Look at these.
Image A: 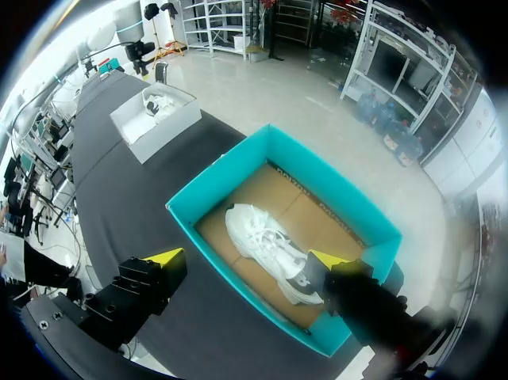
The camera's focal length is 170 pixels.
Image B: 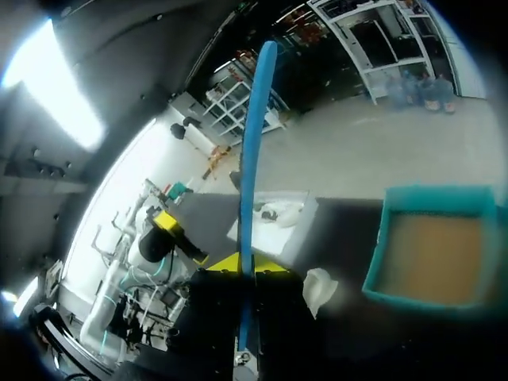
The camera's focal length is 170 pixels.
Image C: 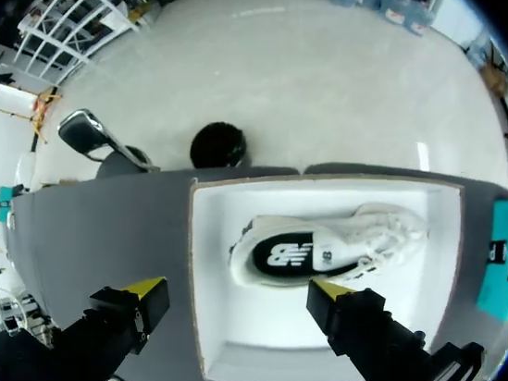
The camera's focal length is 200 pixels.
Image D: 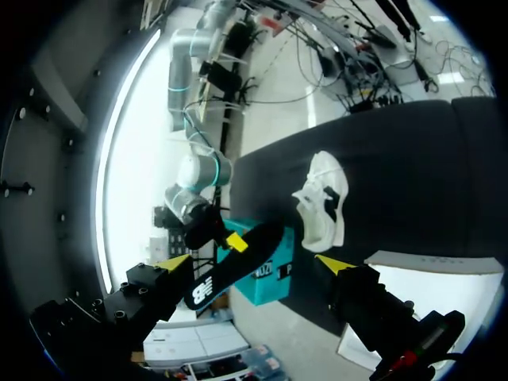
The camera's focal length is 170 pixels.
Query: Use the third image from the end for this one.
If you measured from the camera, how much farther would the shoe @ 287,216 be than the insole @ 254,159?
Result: about 62.8 centimeters
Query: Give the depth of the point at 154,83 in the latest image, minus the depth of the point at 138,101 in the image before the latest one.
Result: 115.1 centimeters
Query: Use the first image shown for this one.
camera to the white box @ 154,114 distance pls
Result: about 58.5 centimeters
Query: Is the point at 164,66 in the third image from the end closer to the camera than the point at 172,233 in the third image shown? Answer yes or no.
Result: no
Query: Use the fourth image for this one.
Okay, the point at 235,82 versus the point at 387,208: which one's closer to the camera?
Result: the point at 387,208
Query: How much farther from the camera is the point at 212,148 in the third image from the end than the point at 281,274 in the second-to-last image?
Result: 488.2 centimeters
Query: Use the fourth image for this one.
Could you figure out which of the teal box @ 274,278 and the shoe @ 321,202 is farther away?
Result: the teal box
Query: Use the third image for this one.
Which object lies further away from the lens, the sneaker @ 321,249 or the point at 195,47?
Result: the point at 195,47
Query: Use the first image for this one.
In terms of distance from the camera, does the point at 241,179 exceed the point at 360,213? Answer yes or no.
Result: yes
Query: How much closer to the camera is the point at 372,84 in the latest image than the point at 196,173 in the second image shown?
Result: 409.1 centimeters
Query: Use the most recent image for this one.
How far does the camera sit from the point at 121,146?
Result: about 231.9 centimeters
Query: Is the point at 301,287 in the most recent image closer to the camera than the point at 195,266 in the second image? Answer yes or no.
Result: yes
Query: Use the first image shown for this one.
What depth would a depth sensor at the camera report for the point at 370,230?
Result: about 31.1 centimeters
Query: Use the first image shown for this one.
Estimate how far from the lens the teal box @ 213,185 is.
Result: about 36.0 centimeters
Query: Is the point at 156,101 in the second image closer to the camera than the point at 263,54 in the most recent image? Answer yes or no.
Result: no
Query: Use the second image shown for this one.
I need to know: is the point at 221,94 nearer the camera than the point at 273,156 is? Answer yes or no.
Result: no
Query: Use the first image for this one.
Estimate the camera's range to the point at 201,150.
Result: about 52.1 centimeters
